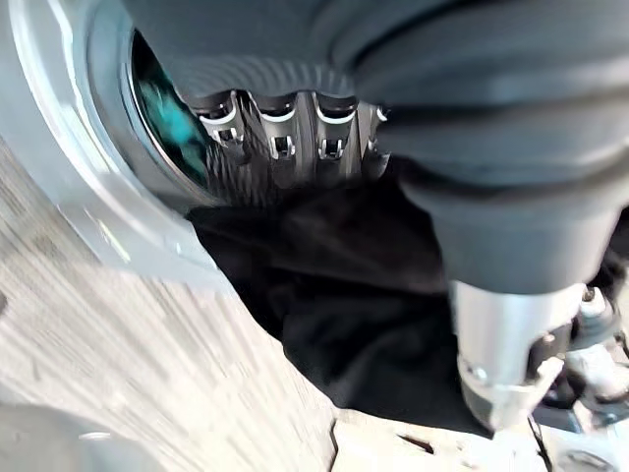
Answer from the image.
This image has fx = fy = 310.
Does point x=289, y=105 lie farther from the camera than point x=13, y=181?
No
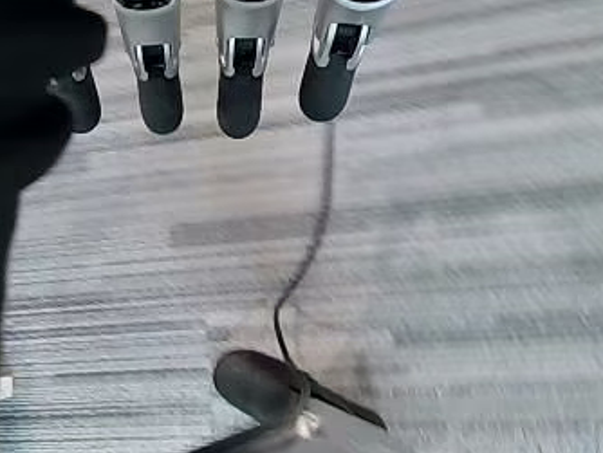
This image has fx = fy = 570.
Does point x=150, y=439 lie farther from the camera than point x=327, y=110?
Yes
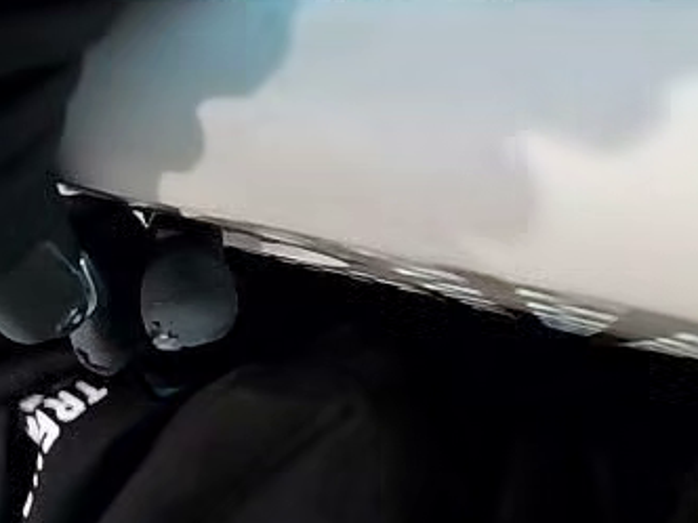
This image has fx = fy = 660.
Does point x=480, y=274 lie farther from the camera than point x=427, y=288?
No
